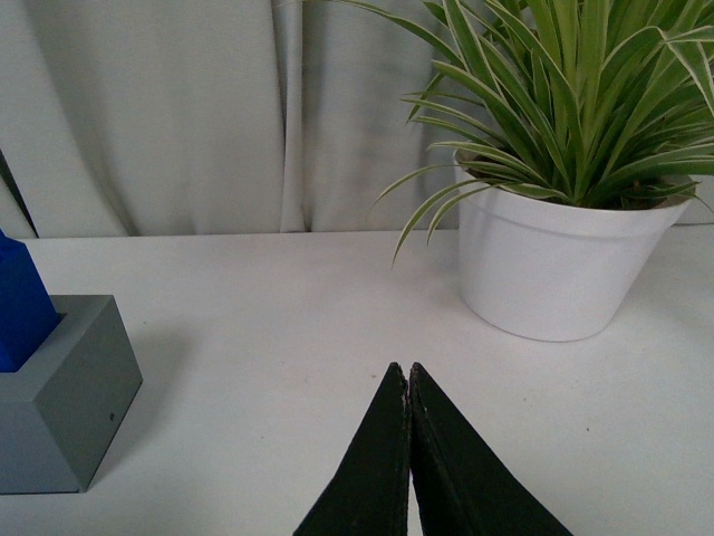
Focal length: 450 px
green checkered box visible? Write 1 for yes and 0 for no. 0
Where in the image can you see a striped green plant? (569, 123)
